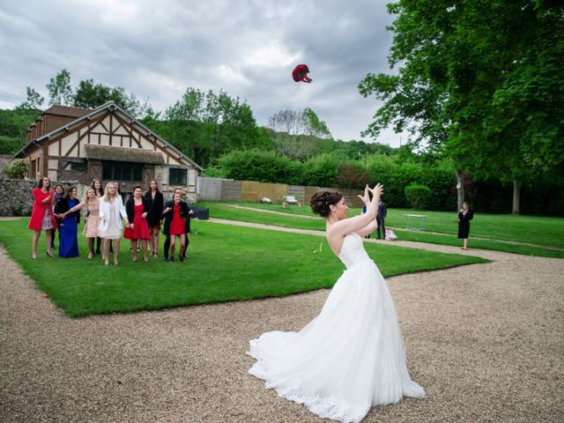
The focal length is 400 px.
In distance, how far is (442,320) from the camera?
6445 millimetres

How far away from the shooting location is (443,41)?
1474 centimetres

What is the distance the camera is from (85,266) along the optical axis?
9.02 m

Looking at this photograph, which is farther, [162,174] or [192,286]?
[162,174]

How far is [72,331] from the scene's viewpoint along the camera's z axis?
5203 mm

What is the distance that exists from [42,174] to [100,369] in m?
26.3

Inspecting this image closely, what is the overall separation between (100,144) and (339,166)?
23507 millimetres

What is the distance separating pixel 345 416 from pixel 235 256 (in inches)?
318

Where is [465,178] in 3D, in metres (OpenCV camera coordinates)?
(17.86, -3.21, 38.59)

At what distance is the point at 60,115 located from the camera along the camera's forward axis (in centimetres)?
2947

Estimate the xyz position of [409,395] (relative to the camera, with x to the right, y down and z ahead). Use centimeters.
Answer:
(122, 176, 380)

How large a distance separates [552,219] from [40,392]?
1529 inches

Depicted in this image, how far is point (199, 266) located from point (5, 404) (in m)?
6.17

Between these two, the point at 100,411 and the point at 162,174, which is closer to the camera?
the point at 100,411

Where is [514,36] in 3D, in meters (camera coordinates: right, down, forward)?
(6.47, -4.87, 11.06)

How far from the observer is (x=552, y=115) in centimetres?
905

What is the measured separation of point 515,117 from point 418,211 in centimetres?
2809

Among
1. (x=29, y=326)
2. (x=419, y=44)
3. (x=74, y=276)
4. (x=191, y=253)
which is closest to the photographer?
(x=29, y=326)

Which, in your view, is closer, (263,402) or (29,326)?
(263,402)

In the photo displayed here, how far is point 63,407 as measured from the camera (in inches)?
133

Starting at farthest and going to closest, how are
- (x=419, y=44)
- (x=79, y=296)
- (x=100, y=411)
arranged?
(x=419, y=44), (x=79, y=296), (x=100, y=411)

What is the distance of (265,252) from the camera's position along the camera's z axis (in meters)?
12.1

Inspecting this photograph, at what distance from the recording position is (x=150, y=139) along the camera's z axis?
30188 mm
